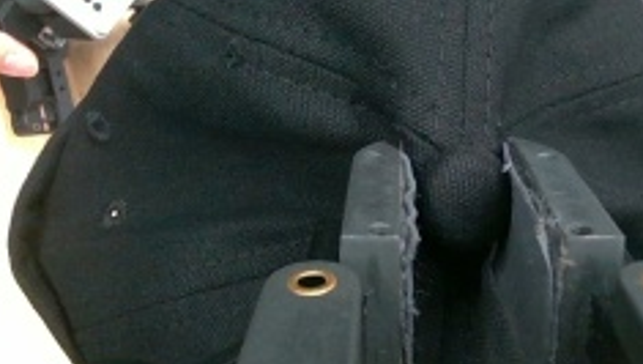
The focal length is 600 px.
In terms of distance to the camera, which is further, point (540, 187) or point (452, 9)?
point (452, 9)

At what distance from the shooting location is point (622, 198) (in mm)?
117

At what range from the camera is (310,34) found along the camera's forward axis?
0.118 m

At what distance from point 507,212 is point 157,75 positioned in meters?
0.082

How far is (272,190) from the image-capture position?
0.395 feet

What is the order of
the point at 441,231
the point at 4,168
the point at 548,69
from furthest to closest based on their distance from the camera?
the point at 4,168 > the point at 548,69 > the point at 441,231

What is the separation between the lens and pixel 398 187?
8.8cm

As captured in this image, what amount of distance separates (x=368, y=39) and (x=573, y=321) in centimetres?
6.2

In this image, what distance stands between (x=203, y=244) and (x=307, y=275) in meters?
0.054

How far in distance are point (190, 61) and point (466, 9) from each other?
0.192ft

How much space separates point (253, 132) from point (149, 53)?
3.6 cm

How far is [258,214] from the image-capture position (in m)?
0.120

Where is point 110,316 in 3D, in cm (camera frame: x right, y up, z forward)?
(-4.3, -2.8, 13.3)

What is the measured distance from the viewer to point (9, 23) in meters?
0.378

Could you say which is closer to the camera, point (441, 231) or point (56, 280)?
point (441, 231)

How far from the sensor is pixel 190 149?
0.133 metres

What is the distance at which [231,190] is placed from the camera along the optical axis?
4.93 inches

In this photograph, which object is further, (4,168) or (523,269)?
(4,168)

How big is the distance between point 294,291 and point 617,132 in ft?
0.294

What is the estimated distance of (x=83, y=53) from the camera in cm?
45.3

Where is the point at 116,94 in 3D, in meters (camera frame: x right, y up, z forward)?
(-0.049, 0.021, 0.151)

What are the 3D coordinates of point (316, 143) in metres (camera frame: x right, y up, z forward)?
(-0.001, 0.007, 0.115)

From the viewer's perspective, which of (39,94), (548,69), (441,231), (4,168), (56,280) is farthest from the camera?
(4,168)
